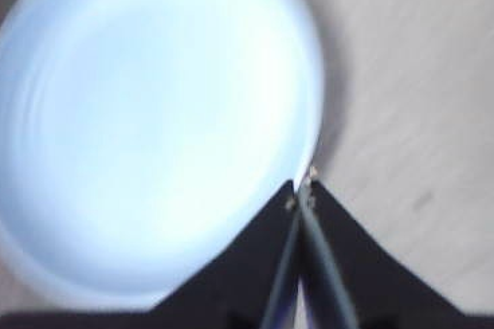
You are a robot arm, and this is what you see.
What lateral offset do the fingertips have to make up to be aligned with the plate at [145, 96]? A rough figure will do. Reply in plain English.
3 inches left.
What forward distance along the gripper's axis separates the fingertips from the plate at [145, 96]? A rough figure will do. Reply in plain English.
Around 8 inches to go.
